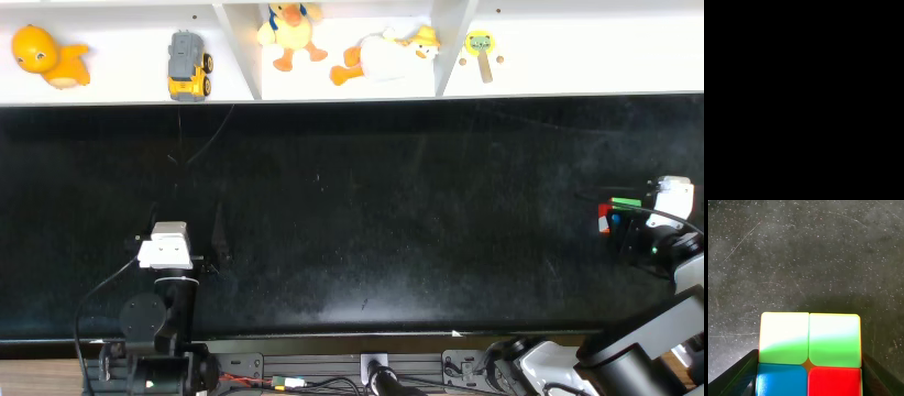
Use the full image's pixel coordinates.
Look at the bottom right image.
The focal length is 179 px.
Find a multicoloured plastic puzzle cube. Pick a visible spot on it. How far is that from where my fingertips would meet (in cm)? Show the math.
Where the fingertips would meet: at (809, 354), depth ~ 9.9 cm
Multicoloured plastic puzzle cube: at (810, 338), depth ~ 8.5 cm
Forward = object depth - fingertip depth = 8.5 - 9.9 = -1.4 cm
Right of the fingertips ~ 0.0 cm
Down from the fingertips ~ -1.2 cm
Total distance = sqrt(forward**2 + right**2 + down**2) = sqrt((-1.4)**2 + 0.0**2 + (-1.2)**2) = 1.8 cm
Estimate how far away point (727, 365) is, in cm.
13.9
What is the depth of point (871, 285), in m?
0.14
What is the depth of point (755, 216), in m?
0.16
